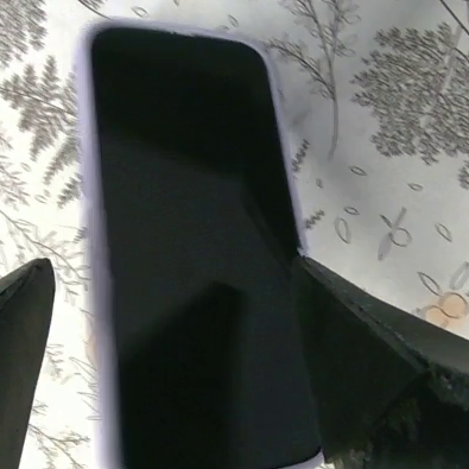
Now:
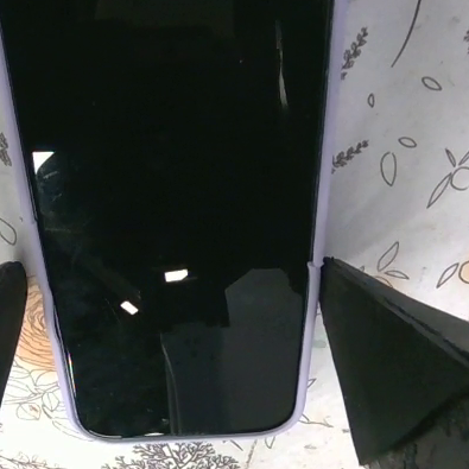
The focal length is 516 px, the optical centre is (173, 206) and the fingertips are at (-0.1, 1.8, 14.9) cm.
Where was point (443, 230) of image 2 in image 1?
[398, 280]
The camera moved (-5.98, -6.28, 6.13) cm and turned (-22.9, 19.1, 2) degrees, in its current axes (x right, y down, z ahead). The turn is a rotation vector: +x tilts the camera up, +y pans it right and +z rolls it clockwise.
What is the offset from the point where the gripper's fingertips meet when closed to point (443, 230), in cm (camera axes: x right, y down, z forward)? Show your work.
In image 1: (398, 280)
Lens distortion: small
Without the rotation = (398, 280) rotated by (22.9, -19.1, -2) degrees = (213, 66)
Disparity in x = 213 - 443 = -230 px
Pixels from centre = 213 - 173 = 40 px
Depth = (focal length * move right - pixels from centre * move ahead) / disparity = (516 * (-5.98) - 40 * 6.13) / (-230) = (-3085.68 - 245.2) / (-230) = -3330.88 / (-230) = 14.5 cm
Right of the camera = (x - centre x) * depth / focal length = (443 - 173) * 14.5 / 516 = 7.6 cm
Down from the camera = (y - centre y) * depth / focal length = (230 - 206) * 14.5 / 516 = 0.7 cm
From the fingertips = (right, down, depth) - fingertips = (7.6, 0.7, 14.5) - (-0.1, 1.8, 14.9) = (7.7, -1.1, -0.4) cm
Would closing now pinch that exact spot? no
